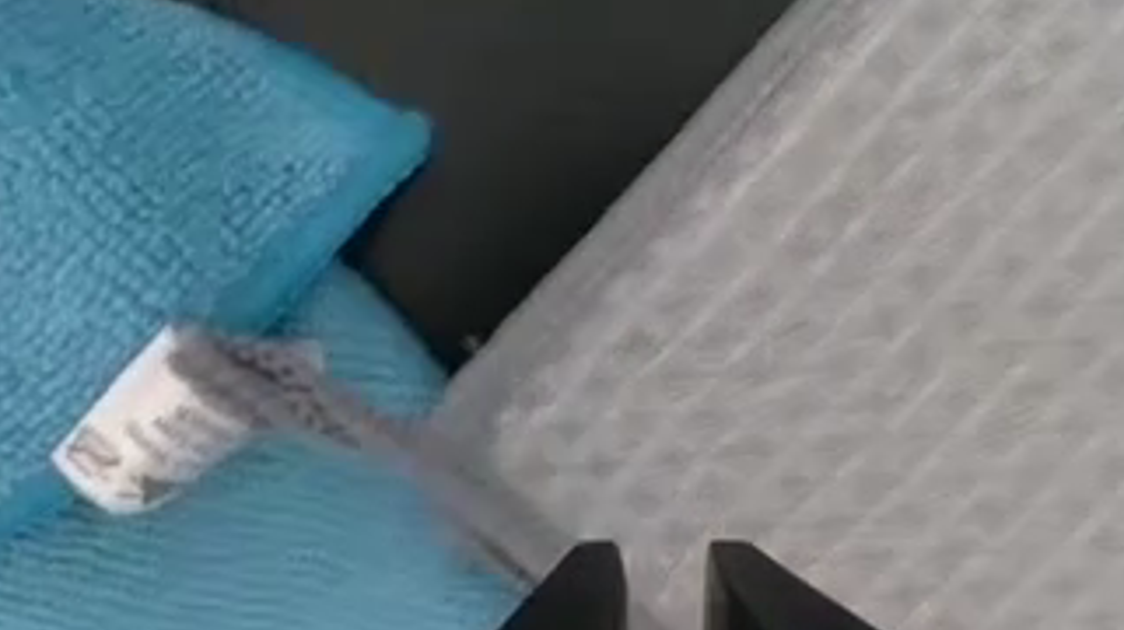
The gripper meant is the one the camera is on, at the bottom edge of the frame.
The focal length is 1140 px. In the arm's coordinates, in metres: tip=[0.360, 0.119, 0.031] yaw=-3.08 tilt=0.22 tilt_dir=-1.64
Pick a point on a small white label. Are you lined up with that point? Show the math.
Small white label: pixel (141, 428)
Going straight down, the gripper lands at: (642, 527)
Offset right in the image ≈ -0.053 m
Offset up in the image ≈ 0.015 m
Image right, in the arm's axes = (cos(yaw), sin(yaw)) = (cos(-3.08), sin(-3.08)) = (-0.998, -0.062)
Image up, in the arm's axes = (-sin(yaw), cos(yaw)) = (0.062, -0.998)
Move = offset right · image right + offset up · image up = -0.053 · (-0.998, -0.062) + 0.015 · (0.062, -0.998) = (0.054, -0.012) m
New position = tip + move = (0.360, 0.119) + (0.054, -0.012) = (0.414, 0.107) m
Distance to move = √(0.054² + (-0.012)²) = 0.055 m
Lined up (within 0.02 m)? 0.055 ≥ 0.02, so no
